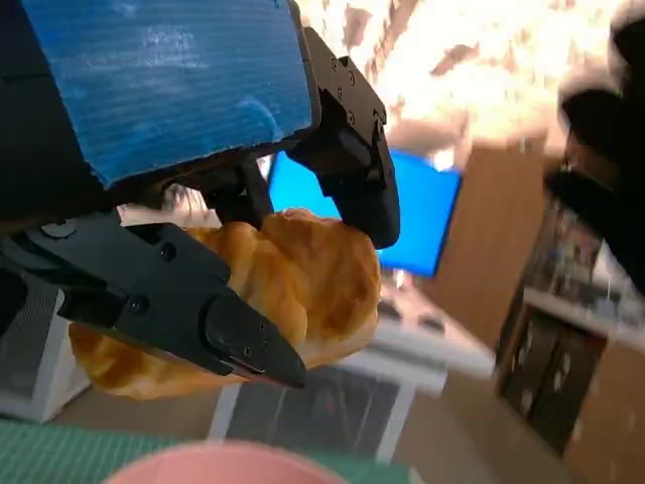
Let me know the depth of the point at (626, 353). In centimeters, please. 201.7 centimeters
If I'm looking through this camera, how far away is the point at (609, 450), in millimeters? 1883 millimeters
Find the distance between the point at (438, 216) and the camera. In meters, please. 1.240 meters
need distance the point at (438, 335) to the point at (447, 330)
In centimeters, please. 10.4 centimeters
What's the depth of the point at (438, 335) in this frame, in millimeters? 1126 millimeters
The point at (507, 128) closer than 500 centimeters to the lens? yes
